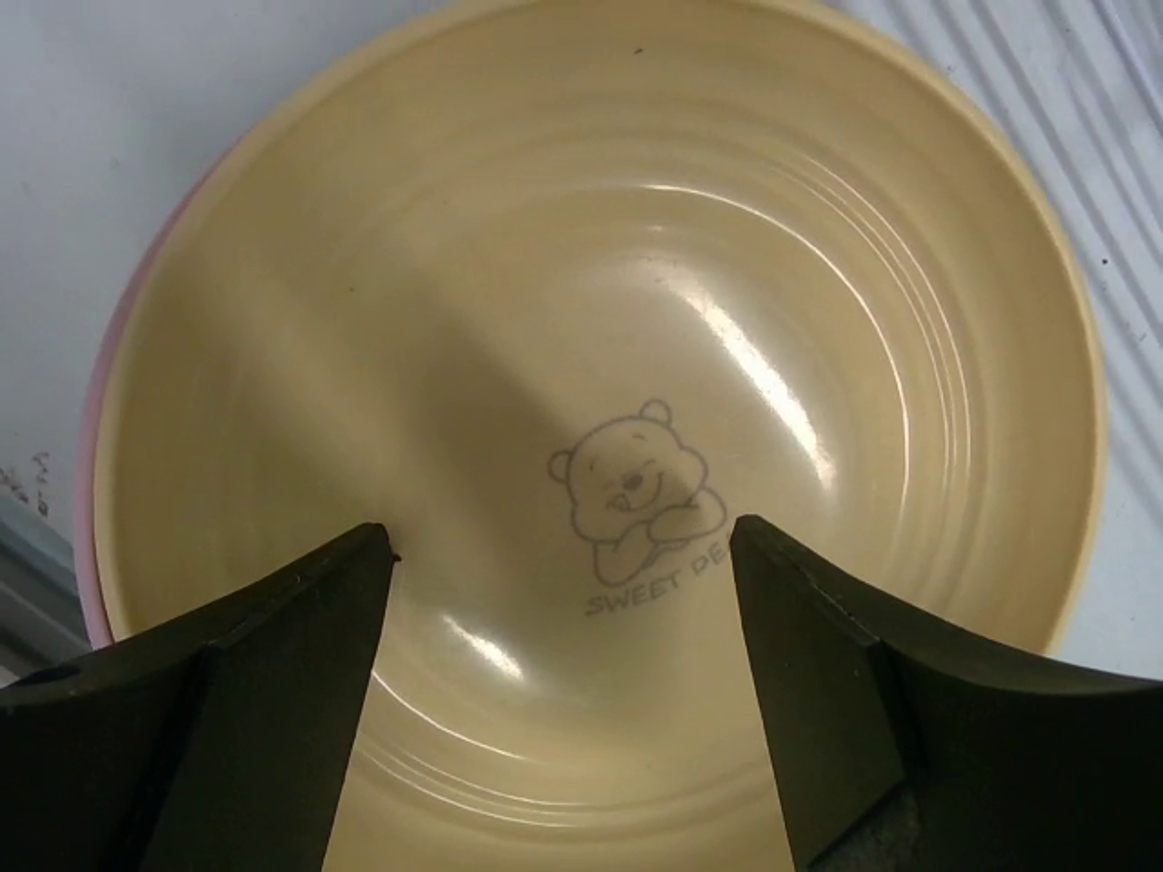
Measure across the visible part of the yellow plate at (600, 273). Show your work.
True size: about 20.1 cm
Opposite edges: (86, 436), (1103, 436)
Size in the image = 1103 - 86 = 1017 px
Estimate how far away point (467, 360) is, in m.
0.157
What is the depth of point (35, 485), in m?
0.162
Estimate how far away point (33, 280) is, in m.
0.151
